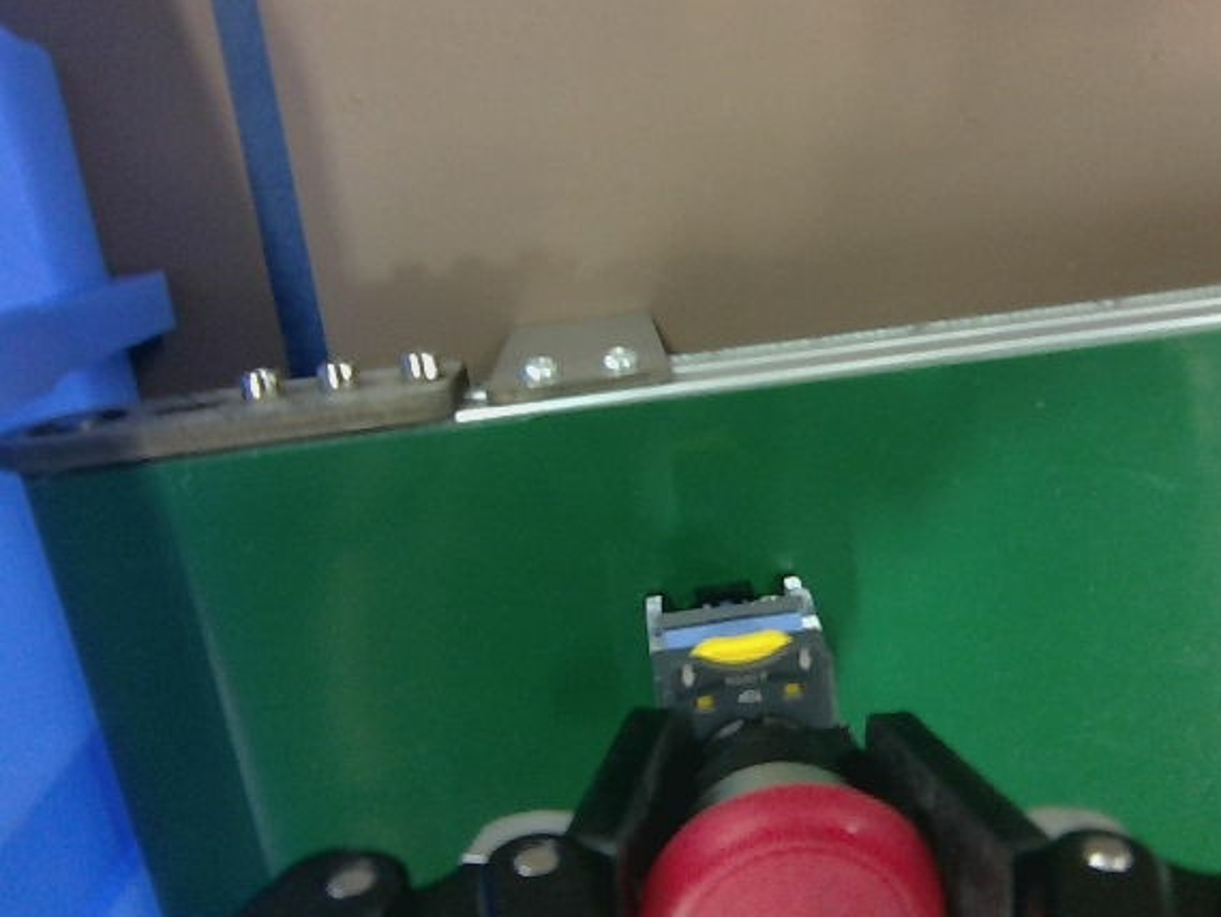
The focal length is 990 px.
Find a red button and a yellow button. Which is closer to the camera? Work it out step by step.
Red button: pixel (793, 851), depth ~ 11.3 cm
Yellow button: pixel (735, 650), depth ~ 15.8 cm
Comparison: 11.3 < 15.8
Answer: red button
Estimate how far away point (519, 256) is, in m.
0.240
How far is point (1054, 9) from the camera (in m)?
0.236
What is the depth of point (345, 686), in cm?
18.6
